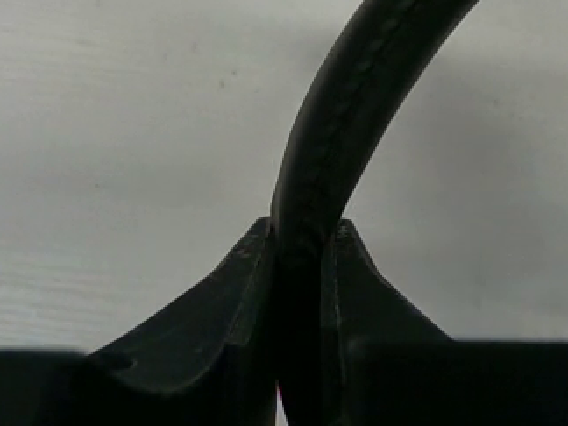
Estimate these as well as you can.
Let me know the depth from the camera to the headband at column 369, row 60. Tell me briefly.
The depth is 102 millimeters.
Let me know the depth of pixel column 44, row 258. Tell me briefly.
The depth is 287 millimeters.
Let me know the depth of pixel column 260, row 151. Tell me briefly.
The depth is 289 millimeters.
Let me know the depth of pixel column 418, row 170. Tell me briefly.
The depth is 295 millimeters.
